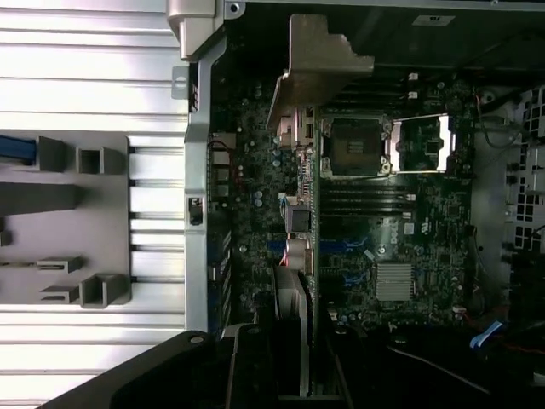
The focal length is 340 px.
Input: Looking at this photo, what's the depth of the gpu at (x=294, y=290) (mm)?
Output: 133
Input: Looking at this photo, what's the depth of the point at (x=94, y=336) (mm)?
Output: 421
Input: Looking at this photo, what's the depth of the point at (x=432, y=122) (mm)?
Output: 393
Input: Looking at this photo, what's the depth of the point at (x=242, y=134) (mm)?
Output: 389
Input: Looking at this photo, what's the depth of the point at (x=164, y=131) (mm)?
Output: 404
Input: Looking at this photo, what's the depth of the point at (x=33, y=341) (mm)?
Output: 420
